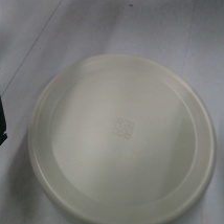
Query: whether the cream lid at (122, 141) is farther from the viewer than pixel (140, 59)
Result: No.
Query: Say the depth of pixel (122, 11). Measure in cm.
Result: I'd estimate 16 cm.
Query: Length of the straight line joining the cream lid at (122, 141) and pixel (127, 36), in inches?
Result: Straight line: 3 in.
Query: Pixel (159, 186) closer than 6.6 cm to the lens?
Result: No.
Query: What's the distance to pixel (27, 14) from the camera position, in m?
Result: It's about 0.15 m away.
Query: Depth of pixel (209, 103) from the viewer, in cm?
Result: I'd say 13 cm.
